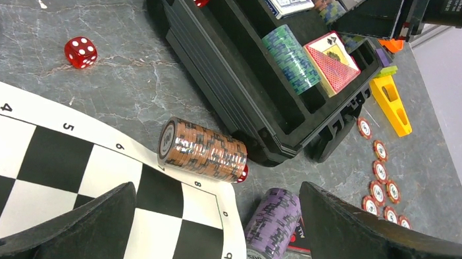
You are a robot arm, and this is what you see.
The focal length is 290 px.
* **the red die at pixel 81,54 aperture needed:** 2.3 centimetres
